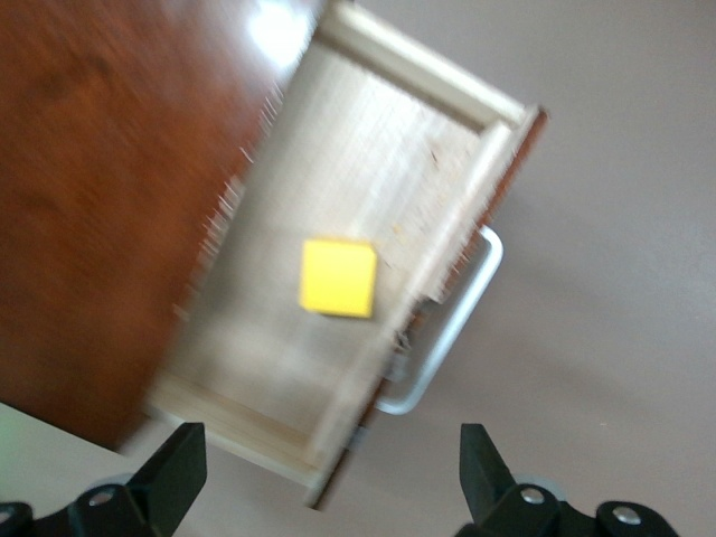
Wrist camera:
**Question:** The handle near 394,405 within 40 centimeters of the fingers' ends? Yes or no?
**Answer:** yes

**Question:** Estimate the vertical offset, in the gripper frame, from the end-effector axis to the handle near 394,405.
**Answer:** 6.1 centimeters down

